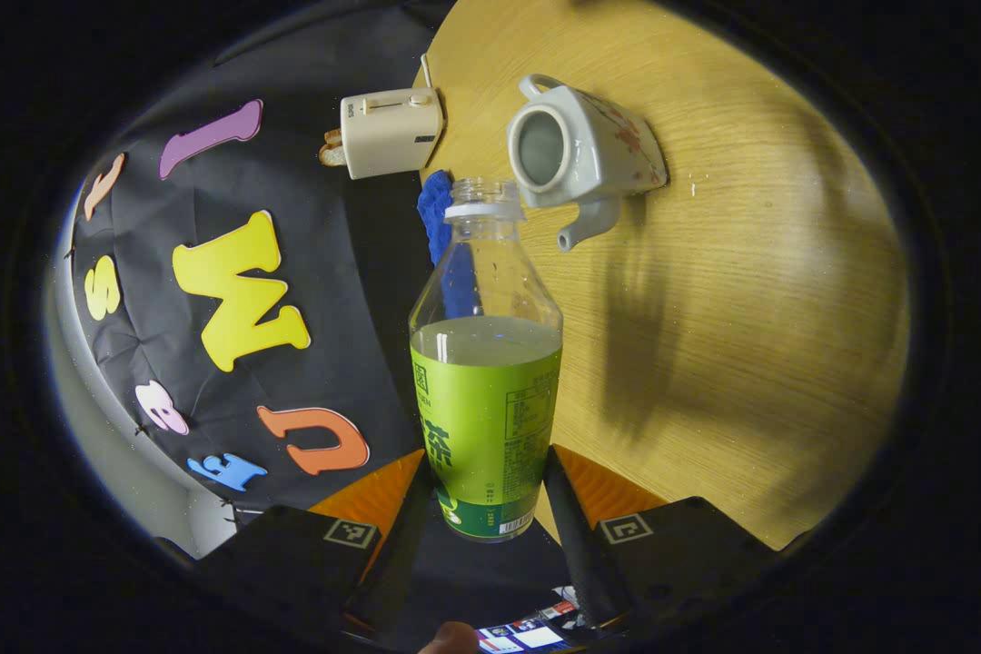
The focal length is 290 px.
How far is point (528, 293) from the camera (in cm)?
9.6
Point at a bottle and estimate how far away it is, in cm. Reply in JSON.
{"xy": [486, 323], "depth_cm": 9.1}
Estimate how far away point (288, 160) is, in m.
0.390
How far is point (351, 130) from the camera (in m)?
0.262
